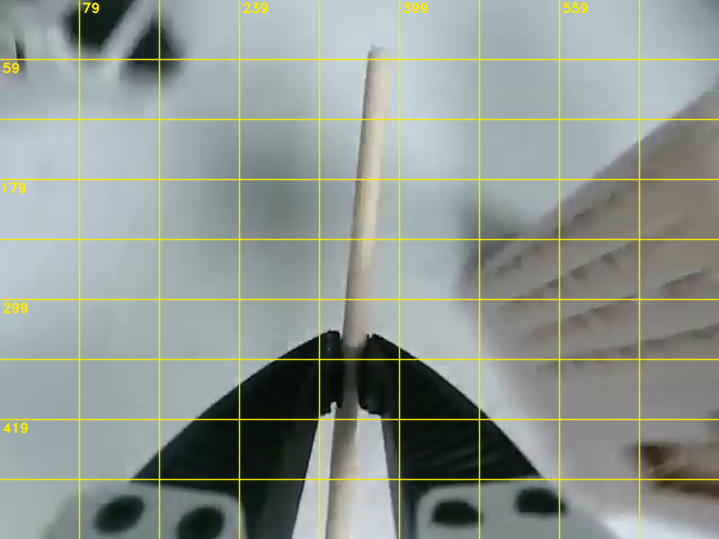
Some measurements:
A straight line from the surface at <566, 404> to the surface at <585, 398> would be 1.5cm long.
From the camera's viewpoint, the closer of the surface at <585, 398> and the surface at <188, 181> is the surface at <585, 398>.
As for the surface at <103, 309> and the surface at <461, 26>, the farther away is the surface at <461, 26>.
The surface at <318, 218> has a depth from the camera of 25.5cm.
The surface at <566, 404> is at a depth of 22.3cm.
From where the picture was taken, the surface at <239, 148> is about 25.4cm away.
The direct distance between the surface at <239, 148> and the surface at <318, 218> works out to 5.3cm.
